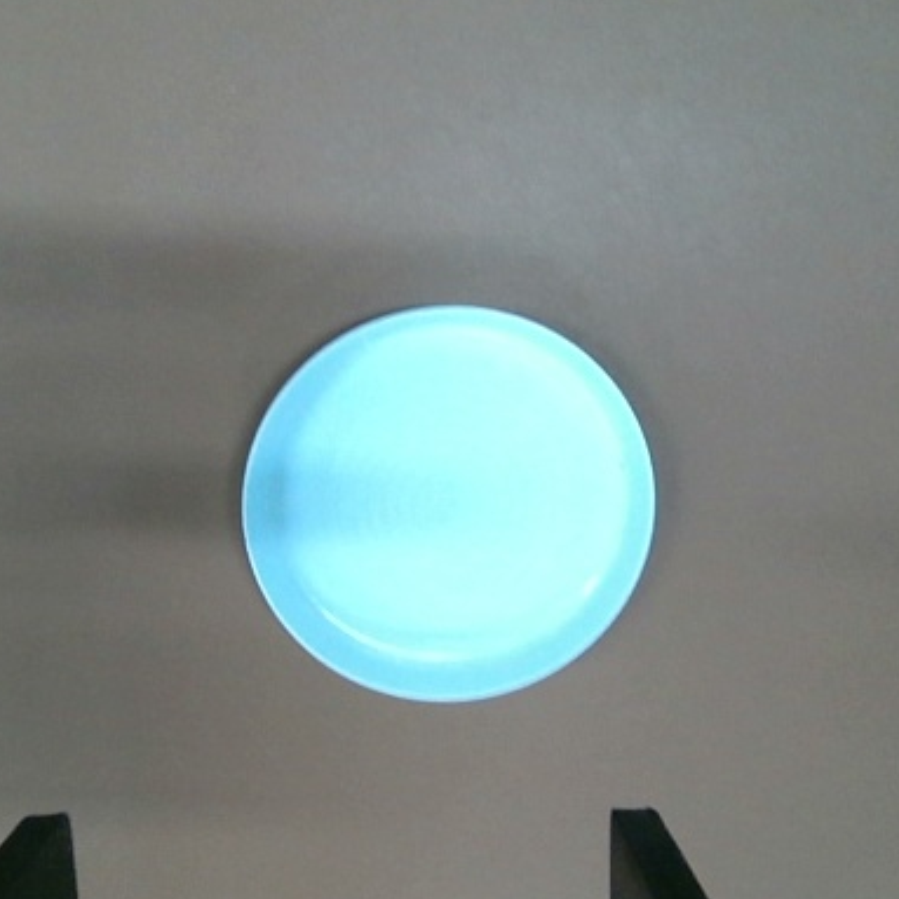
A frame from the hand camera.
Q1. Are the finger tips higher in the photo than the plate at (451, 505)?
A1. No.

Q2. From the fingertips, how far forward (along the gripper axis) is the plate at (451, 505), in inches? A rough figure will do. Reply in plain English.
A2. Along the tool axis, the plate at (451, 505) sits beyond the tool tip by 10 in.

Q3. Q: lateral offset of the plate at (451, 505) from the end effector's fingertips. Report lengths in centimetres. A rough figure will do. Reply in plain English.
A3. The lateral move that lines the hand up with the plate at (451, 505) is 4 cm to the right.

